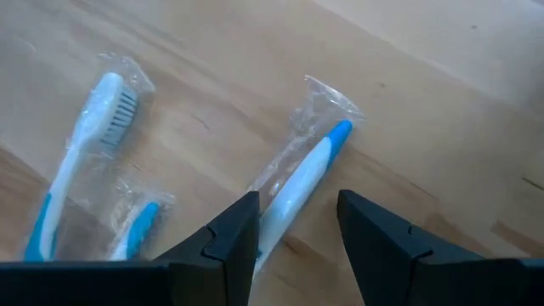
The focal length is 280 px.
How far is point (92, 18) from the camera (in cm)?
13.3
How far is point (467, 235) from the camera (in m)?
0.104
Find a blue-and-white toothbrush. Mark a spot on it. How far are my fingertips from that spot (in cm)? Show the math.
Where the fingertips would meet: at (304, 199), depth: about 10.9 cm
Blue-and-white toothbrush: at (278, 216), depth: about 10.6 cm
Forward = object depth - fingertip depth = 10.6 - 10.9 = -0.3 cm
Right of the fingertips: about -1.0 cm
Down from the fingertips: about 0.6 cm
Straight-line distance = sqrt(forward^2 + right^2 + down^2) = sqrt((-0.3)^2 + (-1.0)^2 + 0.6^2) = 1.2 cm
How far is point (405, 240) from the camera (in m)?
0.065
